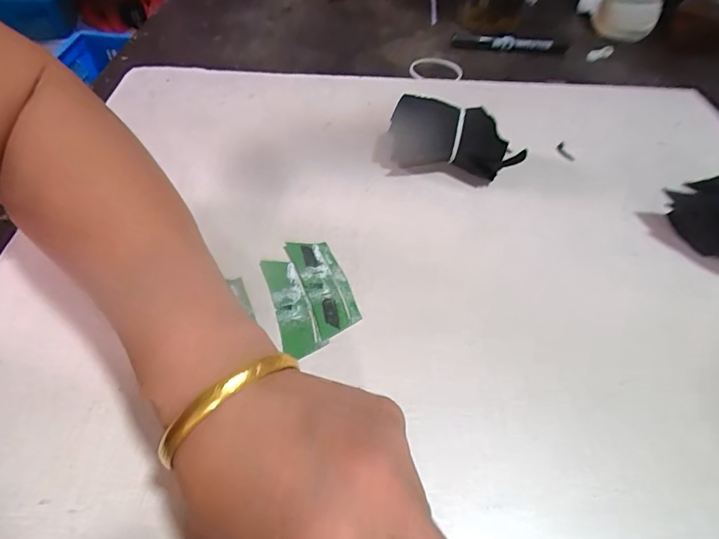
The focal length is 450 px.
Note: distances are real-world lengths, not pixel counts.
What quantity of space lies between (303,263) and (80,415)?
0.15 m

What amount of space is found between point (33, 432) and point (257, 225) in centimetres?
17.3

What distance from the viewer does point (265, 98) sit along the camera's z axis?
41.7cm

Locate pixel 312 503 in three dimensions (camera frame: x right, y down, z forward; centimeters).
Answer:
(-1.4, 6.9, 13.1)

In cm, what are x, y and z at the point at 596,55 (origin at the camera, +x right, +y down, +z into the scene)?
(27.0, -24.3, 50.9)

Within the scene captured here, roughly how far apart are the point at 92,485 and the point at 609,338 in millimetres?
287

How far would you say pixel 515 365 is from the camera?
254mm

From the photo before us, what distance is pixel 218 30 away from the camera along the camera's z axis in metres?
0.52

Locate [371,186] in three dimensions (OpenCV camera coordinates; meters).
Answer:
(0.009, -0.064, 0.348)

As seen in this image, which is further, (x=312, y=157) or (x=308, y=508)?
(x=312, y=157)

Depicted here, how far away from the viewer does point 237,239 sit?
1.013 ft

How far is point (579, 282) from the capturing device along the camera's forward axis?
0.29 meters

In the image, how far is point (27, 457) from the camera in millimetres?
210

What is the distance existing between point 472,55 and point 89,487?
1.735 ft

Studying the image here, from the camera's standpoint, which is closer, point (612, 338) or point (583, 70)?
point (612, 338)

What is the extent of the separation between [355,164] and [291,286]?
5.22 inches

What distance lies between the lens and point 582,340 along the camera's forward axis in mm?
268

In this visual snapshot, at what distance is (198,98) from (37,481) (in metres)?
0.34

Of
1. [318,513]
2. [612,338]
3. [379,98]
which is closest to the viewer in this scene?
[318,513]

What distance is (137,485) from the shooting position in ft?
0.67

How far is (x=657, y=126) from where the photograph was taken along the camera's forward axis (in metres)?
0.41

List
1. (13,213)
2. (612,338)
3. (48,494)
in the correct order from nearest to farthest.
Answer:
(48,494) < (13,213) < (612,338)

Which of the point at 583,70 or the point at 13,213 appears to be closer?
the point at 13,213
